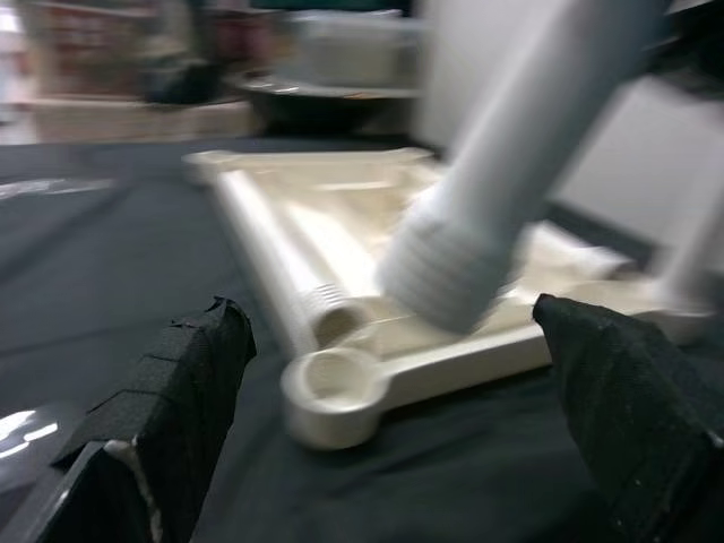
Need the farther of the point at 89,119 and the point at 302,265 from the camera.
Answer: The more distant is the point at 89,119.
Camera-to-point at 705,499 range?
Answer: Close to 2.4 in.
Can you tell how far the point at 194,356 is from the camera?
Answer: 3.0 in.
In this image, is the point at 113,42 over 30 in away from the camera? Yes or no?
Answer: Yes
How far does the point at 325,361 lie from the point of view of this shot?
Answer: Around 11.9 in.
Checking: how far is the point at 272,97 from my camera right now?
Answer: The depth is 37.7 in.
